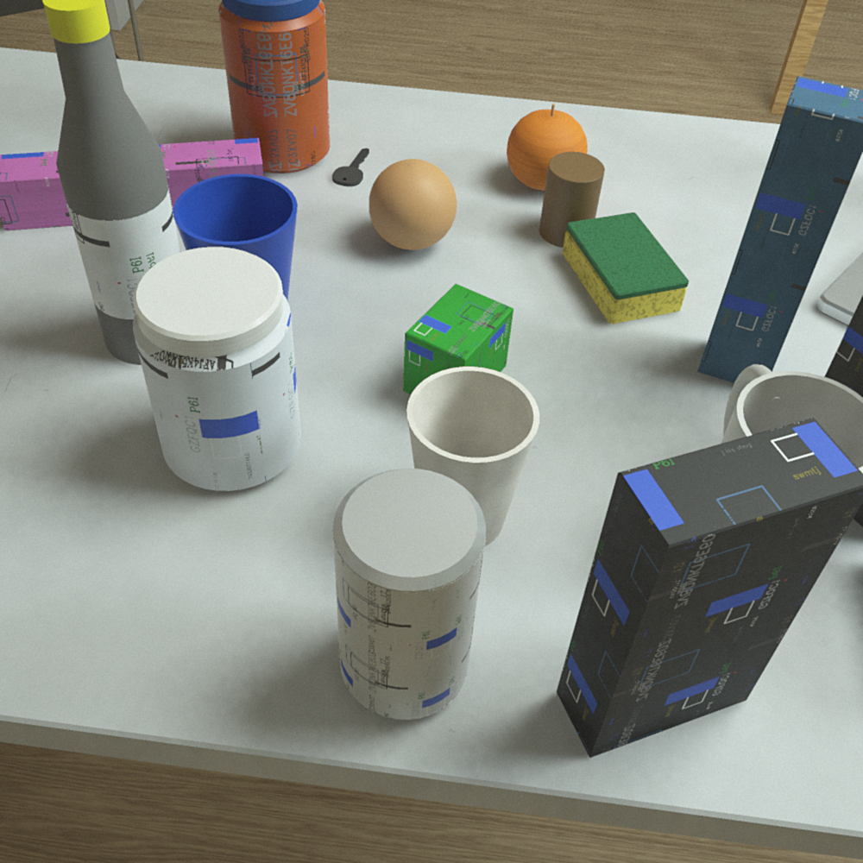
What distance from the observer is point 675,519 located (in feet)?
1.160

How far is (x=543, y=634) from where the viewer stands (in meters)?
0.519

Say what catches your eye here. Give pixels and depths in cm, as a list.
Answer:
- box (457, 337): 60.1 cm
- bottle (108, 172): 54.3 cm

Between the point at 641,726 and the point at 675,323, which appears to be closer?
the point at 641,726

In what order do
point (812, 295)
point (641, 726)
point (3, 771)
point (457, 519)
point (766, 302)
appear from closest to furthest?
point (457, 519)
point (641, 726)
point (766, 302)
point (812, 295)
point (3, 771)

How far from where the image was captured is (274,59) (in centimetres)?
73.2

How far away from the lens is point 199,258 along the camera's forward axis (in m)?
0.530

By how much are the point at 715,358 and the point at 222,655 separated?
1.224ft

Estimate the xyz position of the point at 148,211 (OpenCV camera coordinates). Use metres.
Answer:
(-0.167, -0.130, 0.570)

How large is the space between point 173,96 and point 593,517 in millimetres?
583

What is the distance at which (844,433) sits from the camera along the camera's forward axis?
1.694 feet

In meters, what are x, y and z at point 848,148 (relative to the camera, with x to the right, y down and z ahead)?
(0.225, -0.152, 0.522)

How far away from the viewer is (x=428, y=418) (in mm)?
535

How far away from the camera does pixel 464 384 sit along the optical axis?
1.748 feet

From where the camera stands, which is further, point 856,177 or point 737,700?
point 856,177

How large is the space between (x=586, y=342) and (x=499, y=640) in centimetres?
25.2

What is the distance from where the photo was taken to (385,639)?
424 millimetres

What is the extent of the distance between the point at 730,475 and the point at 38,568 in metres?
0.375
